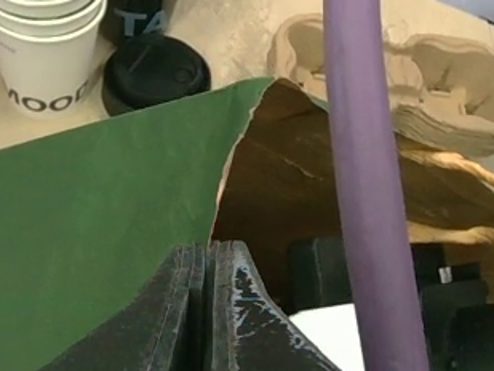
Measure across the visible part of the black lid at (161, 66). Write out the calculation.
Physical span ≈ 8.2 cm
Endpoints: (104, 81), (200, 57)
Span in the image = √((200 - 104)² + (81 - 57)²) = 99 px
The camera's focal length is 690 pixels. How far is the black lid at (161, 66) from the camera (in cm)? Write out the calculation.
Depth = focal length · physical span / span in the image = 690 · 8.2 / 99 = 57.2 cm
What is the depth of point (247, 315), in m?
0.10
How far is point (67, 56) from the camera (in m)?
0.49
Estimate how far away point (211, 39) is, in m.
0.64
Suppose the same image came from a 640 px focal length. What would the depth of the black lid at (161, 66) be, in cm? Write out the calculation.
Depth = focal length · physical span / span in the image = 640 · 8.2 / 99 = 53.0 cm
